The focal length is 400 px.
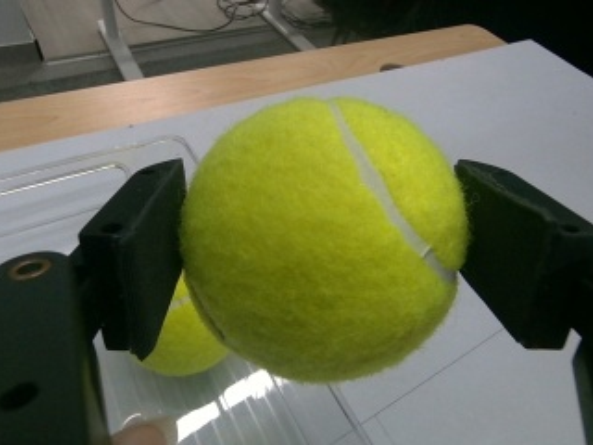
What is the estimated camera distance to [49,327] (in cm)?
6.0

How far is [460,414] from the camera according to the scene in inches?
9.28

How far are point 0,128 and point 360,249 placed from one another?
1.355 feet

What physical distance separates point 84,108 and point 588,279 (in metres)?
0.436

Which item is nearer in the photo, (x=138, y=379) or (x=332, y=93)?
(x=138, y=379)

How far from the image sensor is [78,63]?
5.159 ft

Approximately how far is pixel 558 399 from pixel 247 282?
262mm

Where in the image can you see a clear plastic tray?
(39,186)

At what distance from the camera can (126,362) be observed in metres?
0.224

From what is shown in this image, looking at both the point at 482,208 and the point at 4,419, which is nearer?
the point at 4,419

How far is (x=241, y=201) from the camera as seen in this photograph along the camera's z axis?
0.276ft

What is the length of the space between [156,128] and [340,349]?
0.328 m

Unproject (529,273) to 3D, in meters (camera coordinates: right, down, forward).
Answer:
(0.047, 0.010, 0.082)

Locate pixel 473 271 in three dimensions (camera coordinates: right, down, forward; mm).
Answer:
(44, 12, 101)

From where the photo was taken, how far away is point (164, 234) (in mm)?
91

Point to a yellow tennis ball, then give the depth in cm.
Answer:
(317, 230), 7.8 cm

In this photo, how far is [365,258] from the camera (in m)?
0.079

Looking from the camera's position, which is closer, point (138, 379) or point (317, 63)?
point (138, 379)

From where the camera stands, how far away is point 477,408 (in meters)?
0.240
